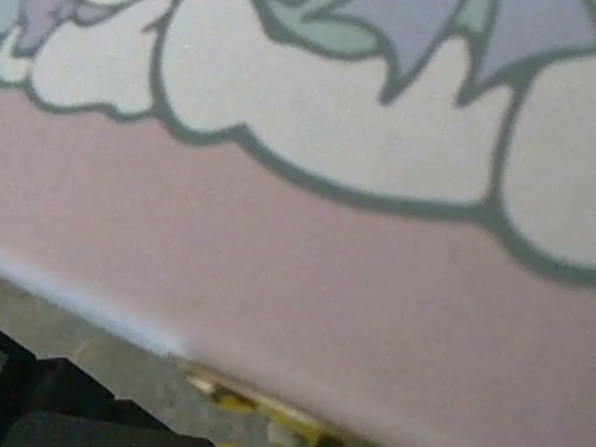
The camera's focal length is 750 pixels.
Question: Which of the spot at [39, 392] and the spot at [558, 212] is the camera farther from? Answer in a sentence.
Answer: Given the spot at [39, 392] and the spot at [558, 212], the farther one from the lens is the spot at [39, 392].

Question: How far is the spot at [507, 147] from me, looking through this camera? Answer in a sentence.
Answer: The camera's distance to the spot at [507, 147] comes out to 5 cm.

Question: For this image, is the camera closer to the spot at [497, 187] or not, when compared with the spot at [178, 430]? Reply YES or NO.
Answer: YES

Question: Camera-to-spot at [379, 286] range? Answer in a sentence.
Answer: In camera coordinates, the spot at [379, 286] has a depth of 6 cm.

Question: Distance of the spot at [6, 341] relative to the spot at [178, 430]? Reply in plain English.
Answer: Straight-line distance, the spot at [178, 430] to the spot at [6, 341]: 14 cm.

